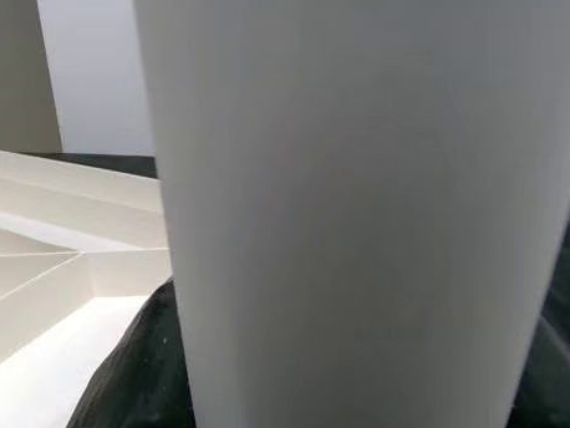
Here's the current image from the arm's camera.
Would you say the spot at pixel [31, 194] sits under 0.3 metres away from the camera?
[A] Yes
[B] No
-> B
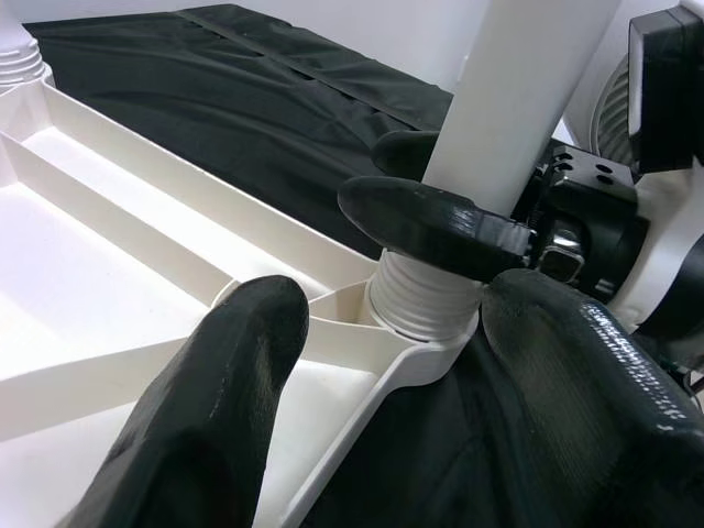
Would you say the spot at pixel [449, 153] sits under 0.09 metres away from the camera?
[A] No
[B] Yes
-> A
